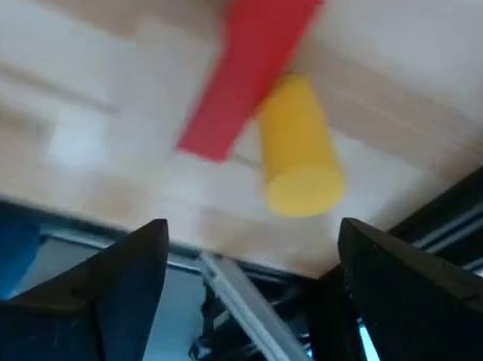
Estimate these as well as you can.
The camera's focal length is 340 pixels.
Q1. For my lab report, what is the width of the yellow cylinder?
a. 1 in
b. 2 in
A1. a. 1 in

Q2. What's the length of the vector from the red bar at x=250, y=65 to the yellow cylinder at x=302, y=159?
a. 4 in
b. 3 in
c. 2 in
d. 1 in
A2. c. 2 in

